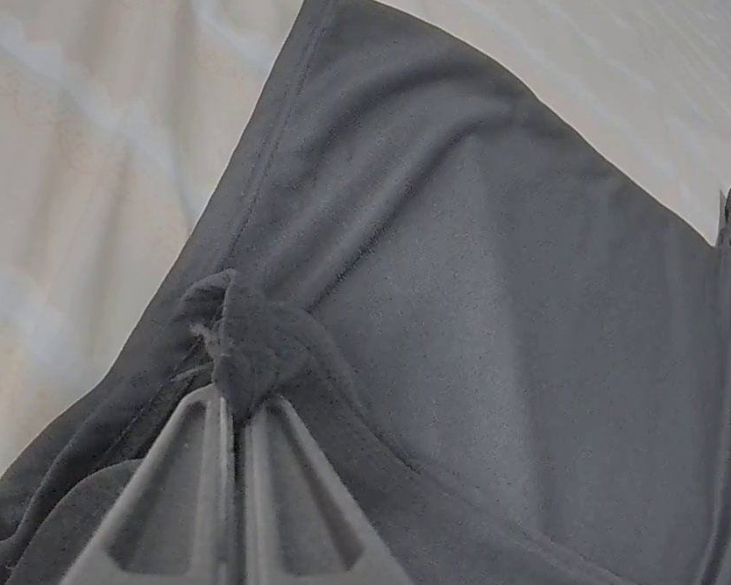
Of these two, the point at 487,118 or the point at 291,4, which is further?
the point at 487,118

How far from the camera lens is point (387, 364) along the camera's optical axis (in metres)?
0.183

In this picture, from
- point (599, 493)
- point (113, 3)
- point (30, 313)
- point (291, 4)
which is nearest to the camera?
point (30, 313)

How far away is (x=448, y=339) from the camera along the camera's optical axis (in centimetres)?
20.0

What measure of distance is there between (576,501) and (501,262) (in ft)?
0.400

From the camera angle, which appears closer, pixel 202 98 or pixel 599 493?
pixel 202 98

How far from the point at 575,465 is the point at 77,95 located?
27.9 centimetres

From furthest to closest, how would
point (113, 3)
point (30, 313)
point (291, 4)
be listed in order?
1. point (291, 4)
2. point (113, 3)
3. point (30, 313)

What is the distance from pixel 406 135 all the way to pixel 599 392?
0.547 ft

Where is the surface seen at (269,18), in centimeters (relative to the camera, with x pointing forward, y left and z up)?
(19.1, 4.2, 13.1)

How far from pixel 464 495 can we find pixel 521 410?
48 millimetres

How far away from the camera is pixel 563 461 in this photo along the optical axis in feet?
0.725

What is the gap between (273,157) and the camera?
0.571 feet

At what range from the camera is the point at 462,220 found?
0.704 ft

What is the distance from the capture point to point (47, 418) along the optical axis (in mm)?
123

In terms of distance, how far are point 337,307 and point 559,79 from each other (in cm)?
24.9

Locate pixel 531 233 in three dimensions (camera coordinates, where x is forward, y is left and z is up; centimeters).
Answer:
(23.8, -8.6, 2.7)

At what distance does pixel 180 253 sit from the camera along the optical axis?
152 millimetres

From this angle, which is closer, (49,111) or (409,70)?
(49,111)

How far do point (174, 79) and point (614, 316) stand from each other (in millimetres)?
262

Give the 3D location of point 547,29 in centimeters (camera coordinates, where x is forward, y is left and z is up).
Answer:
(31.5, -15.2, 18.9)

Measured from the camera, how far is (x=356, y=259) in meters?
0.183

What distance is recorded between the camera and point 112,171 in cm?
14.3
